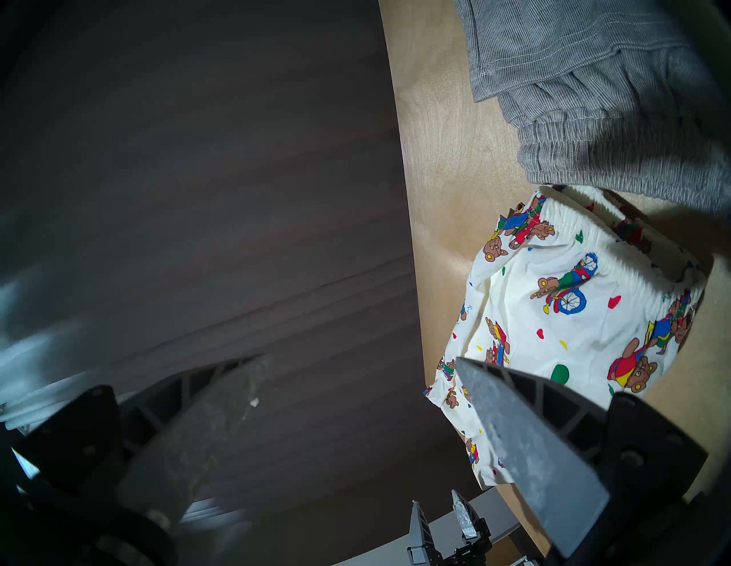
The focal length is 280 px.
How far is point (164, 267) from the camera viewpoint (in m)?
0.812

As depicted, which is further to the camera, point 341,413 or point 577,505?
point 341,413

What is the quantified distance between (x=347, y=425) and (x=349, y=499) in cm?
84.4

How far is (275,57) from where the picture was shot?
64.0 cm

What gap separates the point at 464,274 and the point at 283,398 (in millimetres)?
1147

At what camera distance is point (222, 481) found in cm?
140.5

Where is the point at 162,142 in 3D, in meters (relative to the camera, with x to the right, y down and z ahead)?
(-0.524, -0.365, 0.646)

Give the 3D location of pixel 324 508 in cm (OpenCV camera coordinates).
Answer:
(-26.3, 163.0, 178.9)

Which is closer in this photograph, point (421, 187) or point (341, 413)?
point (421, 187)

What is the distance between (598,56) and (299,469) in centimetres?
197.9

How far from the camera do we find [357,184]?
89.6 centimetres

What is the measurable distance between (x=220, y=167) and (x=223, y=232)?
194 mm

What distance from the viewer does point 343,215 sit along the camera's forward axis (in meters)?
0.933

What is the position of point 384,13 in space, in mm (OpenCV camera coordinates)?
(28, -324, 285)

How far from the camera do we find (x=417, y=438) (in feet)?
5.999

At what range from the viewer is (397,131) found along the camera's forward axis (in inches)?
33.62

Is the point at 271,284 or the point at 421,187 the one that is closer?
the point at 421,187

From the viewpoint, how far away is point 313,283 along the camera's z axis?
102.0cm

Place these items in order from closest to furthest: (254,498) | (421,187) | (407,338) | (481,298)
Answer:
(481,298) → (421,187) → (407,338) → (254,498)

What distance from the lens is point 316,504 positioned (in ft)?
5.971

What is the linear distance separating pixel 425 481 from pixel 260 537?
126.0 cm

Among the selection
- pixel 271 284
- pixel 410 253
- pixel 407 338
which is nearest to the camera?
pixel 271 284

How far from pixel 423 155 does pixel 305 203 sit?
1.944ft
